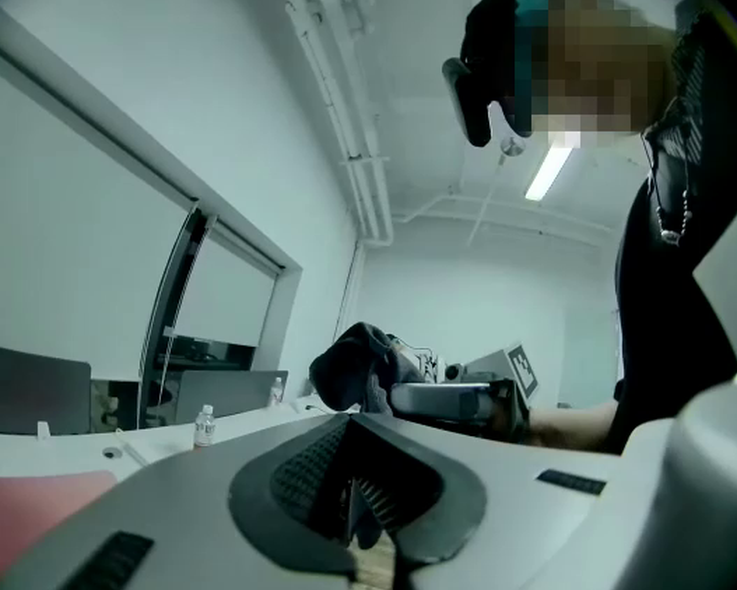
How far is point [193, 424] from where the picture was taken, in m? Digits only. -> 0.622
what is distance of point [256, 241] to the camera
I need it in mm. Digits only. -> 1188
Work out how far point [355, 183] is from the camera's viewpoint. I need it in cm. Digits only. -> 197.2
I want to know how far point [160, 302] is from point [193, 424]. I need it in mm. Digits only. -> 553
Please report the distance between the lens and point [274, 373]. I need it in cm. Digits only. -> 119.1
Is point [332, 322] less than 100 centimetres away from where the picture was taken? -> no
